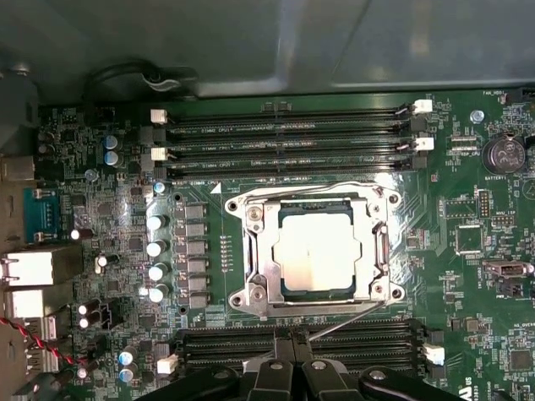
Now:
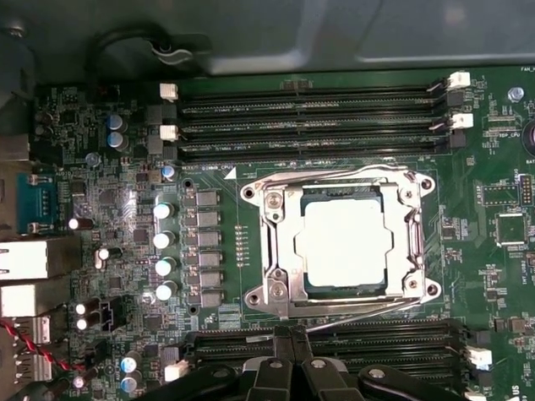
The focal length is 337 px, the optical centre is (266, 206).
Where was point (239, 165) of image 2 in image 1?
[224, 181]
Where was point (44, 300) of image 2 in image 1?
[50, 303]
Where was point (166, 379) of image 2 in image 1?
[159, 371]
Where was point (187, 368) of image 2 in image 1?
[176, 362]
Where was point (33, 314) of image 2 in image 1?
[41, 315]
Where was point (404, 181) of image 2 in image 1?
[373, 197]
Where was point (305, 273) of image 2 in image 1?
[282, 278]
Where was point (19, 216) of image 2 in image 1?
[25, 227]
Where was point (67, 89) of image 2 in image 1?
[66, 109]
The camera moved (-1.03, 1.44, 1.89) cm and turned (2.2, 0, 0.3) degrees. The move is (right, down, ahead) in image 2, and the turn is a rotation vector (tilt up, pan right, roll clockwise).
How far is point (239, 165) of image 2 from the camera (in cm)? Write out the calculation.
In image 1: (224, 181)
Lens distortion: small
Without the rotation = (224, 181) rotated by (-2.2, 0, -0.3) degrees = (224, 194)
Shift in y = 194 − 165 = 29 px
Pixels from centre = 194 − 206 = -12 px
Depth = (focal length × move down − pixels from centre × move ahead) / shift = (337 × 1.44 − (-12) × 1.89) / 29 = (485.28 − (-22.68)) / 29 = 507.96 / 29 = 17.5 cm
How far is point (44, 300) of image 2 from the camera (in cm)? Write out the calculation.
In image 1: (50, 303)
Lens distortion: small
Without the rotation = (50, 303) rotated by (-2.2, 0, -0.3) degrees = (48, 318)
Shift in y = 318 − 300 = 18 px
Pixels from centre = 318 − 206 = 112 px
Depth = (focal length × move down − pixels from centre × move ahead) / shift = (337 × 1.44 − 112 × 1.89) / 18 = (485.28 − 211.68) / 18 = 273.6 / 18 = 15.2 cm
